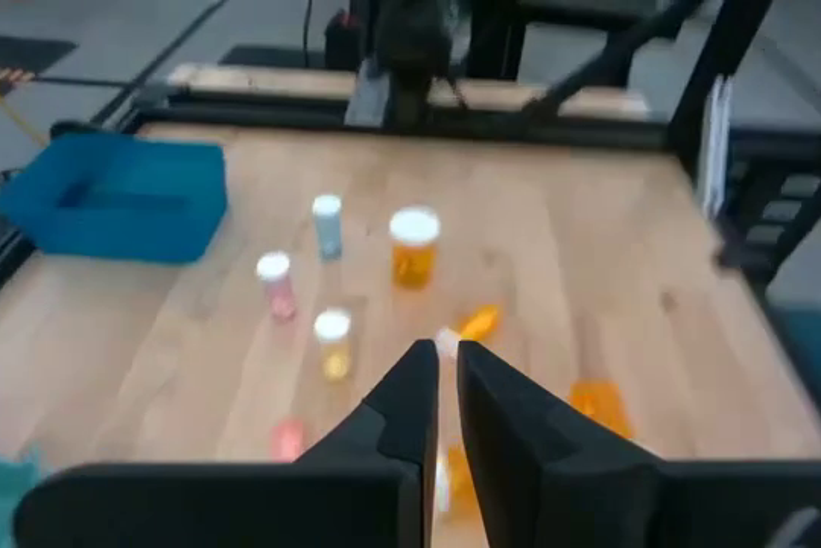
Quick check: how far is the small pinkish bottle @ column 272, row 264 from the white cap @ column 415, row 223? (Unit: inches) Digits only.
5.1
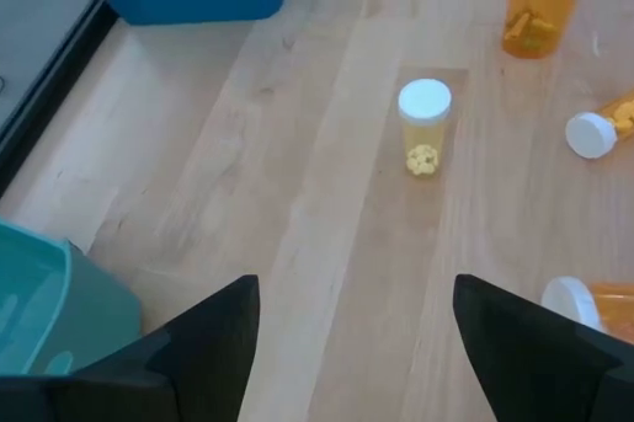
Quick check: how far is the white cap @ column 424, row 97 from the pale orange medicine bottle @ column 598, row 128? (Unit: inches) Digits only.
3.9
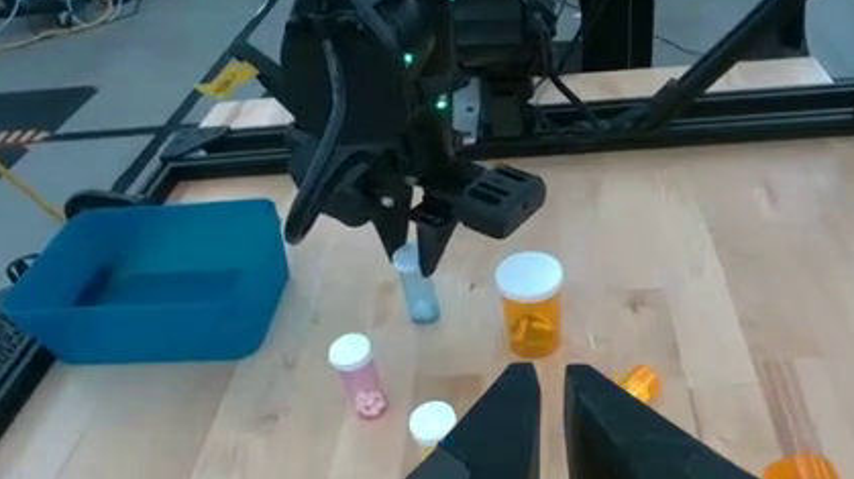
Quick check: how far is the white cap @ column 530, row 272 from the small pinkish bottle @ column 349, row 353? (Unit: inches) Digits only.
5.1
